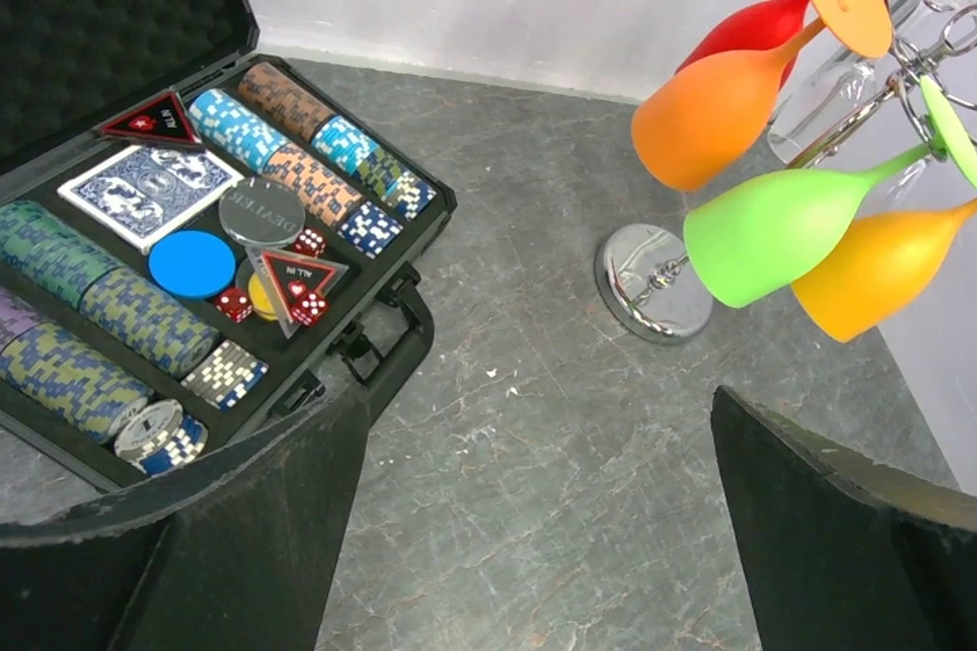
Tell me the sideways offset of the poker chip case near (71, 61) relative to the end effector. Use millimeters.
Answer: 312 millimeters left.
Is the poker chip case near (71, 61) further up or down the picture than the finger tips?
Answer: Up.
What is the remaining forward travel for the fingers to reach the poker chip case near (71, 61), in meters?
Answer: ~0.302 meters.
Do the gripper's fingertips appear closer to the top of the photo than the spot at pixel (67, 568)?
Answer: Yes.
